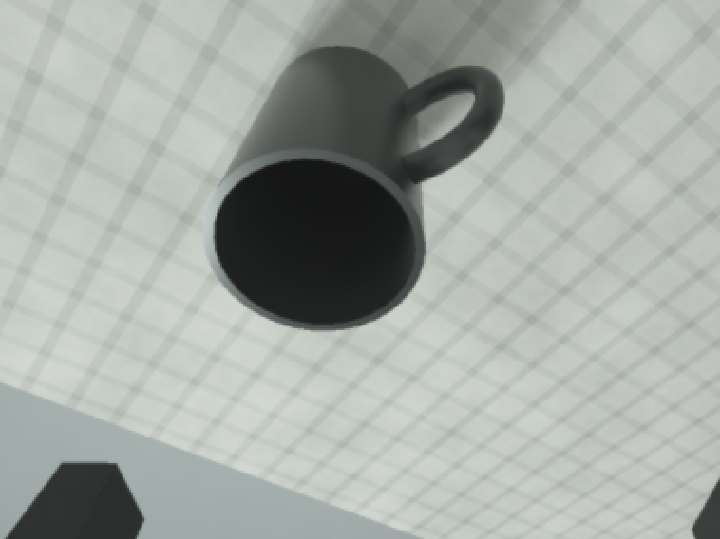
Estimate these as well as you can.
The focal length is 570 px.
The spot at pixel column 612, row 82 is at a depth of 23.5 centimetres.
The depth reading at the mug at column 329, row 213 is 24.9 centimetres.
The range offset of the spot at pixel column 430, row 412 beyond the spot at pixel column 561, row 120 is 12.2 centimetres.
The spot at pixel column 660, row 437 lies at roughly 37.4 centimetres from the camera.
